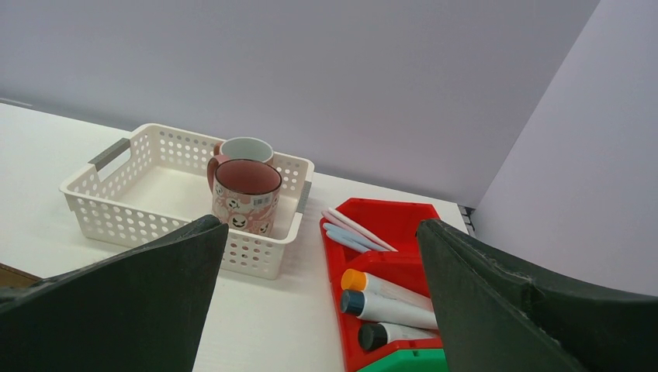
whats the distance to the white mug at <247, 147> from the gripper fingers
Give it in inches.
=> 16.1 inches
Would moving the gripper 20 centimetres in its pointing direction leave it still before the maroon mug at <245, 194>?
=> no
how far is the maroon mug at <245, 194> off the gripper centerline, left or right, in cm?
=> 9.5 centimetres to the left
